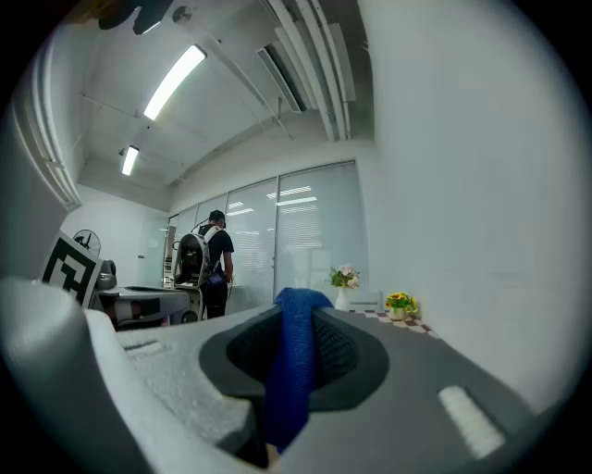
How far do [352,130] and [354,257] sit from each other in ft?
5.729

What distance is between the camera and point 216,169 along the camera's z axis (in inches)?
105.76

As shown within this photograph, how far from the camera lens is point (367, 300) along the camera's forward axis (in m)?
1.190

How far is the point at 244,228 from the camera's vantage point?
2.023 meters

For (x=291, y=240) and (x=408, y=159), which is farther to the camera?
(x=291, y=240)

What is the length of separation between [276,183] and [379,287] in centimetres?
185.0

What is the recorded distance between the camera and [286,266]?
5.425 feet

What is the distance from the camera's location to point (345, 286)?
0.862 m

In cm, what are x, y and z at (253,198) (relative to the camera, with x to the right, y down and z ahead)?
(-67.2, -60.0, 207.2)

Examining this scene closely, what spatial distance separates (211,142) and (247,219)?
192.7cm

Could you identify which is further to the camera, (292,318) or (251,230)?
(251,230)

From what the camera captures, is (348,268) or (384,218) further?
(384,218)

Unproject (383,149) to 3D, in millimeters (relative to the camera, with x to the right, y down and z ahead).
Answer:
(896, -912, 1175)

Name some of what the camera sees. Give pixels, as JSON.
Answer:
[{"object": "blue cloth", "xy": [287, 390]}]

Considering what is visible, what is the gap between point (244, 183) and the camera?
2.194 meters

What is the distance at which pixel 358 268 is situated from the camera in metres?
1.335

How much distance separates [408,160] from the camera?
70.8cm

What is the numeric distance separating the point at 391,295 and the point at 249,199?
2.151m
